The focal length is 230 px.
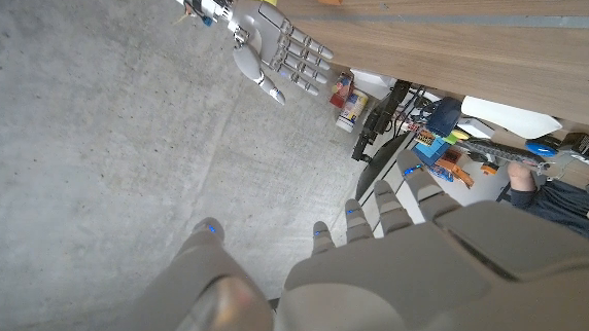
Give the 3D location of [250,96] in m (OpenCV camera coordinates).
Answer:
(-0.194, -0.282, 1.042)

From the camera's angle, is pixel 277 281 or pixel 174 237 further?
pixel 277 281

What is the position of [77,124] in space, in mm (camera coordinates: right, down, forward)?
(-695, -118, 754)

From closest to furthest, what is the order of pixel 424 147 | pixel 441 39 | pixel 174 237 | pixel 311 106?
pixel 441 39
pixel 174 237
pixel 311 106
pixel 424 147

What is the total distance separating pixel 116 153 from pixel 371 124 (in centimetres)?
99.1

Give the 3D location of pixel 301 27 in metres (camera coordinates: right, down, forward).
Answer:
(0.022, -0.395, 0.740)

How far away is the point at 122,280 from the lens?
1.029 m

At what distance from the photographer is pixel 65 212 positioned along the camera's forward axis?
81.9 centimetres

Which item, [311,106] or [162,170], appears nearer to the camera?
[162,170]

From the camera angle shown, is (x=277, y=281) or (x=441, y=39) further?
(x=277, y=281)

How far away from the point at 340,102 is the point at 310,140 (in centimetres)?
25.7

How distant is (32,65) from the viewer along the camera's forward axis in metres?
0.657

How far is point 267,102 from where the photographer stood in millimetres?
1099

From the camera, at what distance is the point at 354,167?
5.648 ft

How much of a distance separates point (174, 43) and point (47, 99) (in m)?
0.393

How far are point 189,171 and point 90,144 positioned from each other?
0.334 meters

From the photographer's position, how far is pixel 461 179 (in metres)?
1.749

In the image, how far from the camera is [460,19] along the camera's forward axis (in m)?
0.350

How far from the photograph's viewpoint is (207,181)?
1.084 metres

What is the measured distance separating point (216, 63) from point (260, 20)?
1.860 ft

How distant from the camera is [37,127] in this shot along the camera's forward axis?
70.6 cm

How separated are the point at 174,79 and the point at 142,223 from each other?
1.898ft

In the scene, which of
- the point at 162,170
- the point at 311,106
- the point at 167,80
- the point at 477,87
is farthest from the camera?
the point at 311,106
